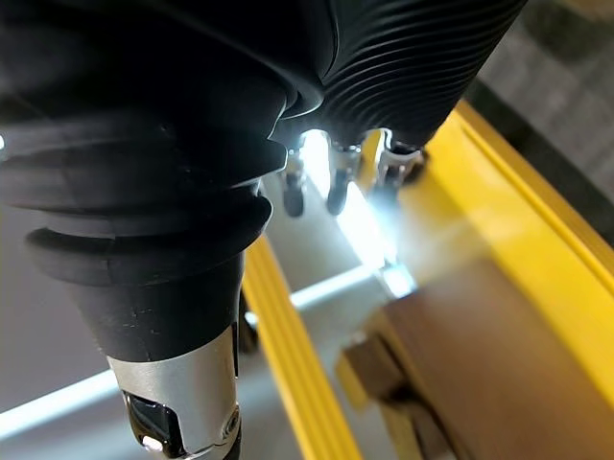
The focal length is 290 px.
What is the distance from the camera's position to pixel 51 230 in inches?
2.52

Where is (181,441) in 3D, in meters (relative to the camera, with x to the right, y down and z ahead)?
(-0.049, 0.083, 0.120)

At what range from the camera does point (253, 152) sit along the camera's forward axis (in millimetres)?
65

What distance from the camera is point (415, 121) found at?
8.4cm

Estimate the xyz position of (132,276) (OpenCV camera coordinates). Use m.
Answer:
(-0.038, 0.008, 0.065)

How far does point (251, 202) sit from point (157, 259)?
0.026m

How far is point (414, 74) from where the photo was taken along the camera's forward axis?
0.209 ft

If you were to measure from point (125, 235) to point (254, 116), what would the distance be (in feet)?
0.124

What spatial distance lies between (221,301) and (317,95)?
6.0cm

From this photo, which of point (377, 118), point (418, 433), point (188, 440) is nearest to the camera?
point (377, 118)

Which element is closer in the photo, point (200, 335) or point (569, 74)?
point (200, 335)

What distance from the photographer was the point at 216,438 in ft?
0.420

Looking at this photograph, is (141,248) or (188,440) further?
(188,440)

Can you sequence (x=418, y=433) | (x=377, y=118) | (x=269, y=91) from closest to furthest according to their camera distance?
(x=269, y=91)
(x=377, y=118)
(x=418, y=433)

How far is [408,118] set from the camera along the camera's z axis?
3.21 inches

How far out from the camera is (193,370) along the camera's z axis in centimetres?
9.1

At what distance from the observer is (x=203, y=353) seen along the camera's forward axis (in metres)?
0.089

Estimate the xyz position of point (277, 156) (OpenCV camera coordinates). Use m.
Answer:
(-0.005, -0.021, 0.070)

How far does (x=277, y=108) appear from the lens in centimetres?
6.5

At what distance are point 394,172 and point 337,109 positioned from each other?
104 mm

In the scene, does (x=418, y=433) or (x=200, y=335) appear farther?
(x=418, y=433)

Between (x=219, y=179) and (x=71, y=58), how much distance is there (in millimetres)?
30

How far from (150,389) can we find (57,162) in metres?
0.069
